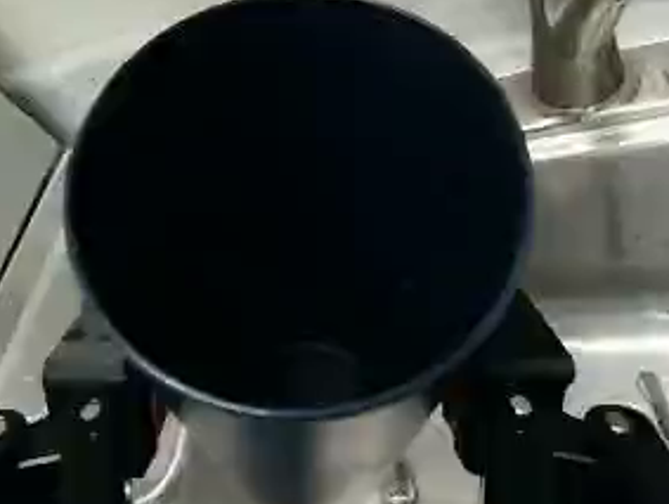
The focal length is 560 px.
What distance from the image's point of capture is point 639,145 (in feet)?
1.21

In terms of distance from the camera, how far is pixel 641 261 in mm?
462

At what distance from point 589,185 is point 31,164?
1.600 ft

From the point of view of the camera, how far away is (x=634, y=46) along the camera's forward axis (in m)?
0.40

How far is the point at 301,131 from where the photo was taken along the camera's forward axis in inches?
5.87

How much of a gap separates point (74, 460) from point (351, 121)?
9.7 cm

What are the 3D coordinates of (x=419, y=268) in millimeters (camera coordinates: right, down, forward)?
(24, 4, 170)

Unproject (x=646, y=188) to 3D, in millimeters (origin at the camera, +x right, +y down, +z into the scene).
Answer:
(213, -45, 399)

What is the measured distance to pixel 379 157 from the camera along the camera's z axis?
0.15 m

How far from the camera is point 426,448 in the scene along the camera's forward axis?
21.00 inches

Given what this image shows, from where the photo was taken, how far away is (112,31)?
50.7 cm

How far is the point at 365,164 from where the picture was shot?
0.506ft

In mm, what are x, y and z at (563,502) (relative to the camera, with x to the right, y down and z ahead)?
(46, 49, 126)

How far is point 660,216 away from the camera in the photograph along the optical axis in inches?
16.53
